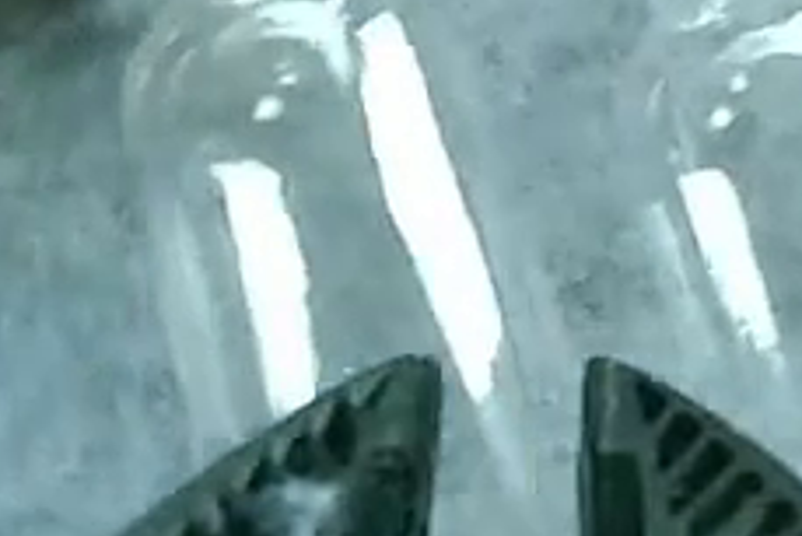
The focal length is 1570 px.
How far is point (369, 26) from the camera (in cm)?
21.2
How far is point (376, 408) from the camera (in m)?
0.116
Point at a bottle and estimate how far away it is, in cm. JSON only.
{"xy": [334, 225], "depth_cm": 20.0}
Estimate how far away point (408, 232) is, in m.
0.203
